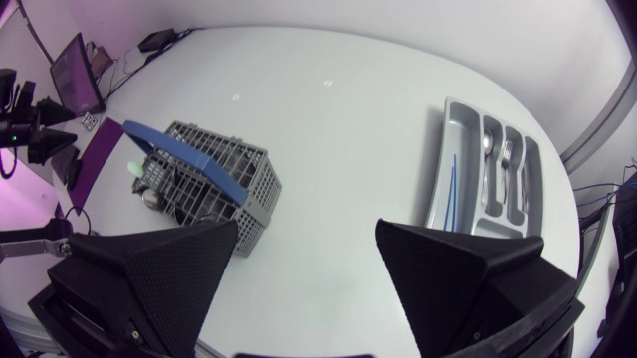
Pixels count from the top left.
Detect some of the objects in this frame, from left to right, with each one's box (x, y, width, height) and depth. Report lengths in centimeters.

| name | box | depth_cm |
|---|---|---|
| gray cutlery basket | [123, 121, 159, 136] | 29.9 |
| metal spoon | [142, 188, 21, 23] | 28.1 |
| metal spoon | [481, 128, 12, 81] | 37.9 |

